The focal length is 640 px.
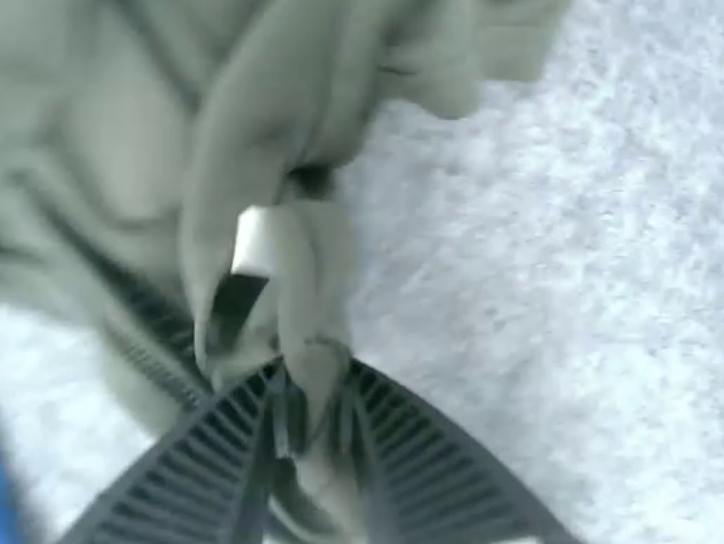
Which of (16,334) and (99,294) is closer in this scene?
(99,294)

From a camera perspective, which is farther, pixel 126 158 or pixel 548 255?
pixel 548 255

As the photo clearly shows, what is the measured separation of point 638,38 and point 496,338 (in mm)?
110

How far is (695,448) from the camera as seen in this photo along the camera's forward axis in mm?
240

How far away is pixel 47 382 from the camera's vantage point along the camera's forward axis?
0.818 feet

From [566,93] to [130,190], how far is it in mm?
142

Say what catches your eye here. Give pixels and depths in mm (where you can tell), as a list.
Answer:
- dark olive shirt (326,92): 171 mm
- small white label (247,240)

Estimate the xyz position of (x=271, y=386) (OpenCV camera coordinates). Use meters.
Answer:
(-0.016, 0.020, 0.110)

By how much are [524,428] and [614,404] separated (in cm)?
3.4

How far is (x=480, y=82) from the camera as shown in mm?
211

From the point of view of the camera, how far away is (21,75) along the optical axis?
0.594 feet

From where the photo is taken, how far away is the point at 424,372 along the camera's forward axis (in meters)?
0.24

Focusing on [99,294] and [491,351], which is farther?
[491,351]

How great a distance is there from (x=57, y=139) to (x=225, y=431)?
127mm

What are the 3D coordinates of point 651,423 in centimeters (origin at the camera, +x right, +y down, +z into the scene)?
(10.7, 5.6, 23.9)

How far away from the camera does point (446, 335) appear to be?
23.5 cm

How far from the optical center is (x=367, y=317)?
235 mm

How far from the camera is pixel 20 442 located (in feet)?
0.84
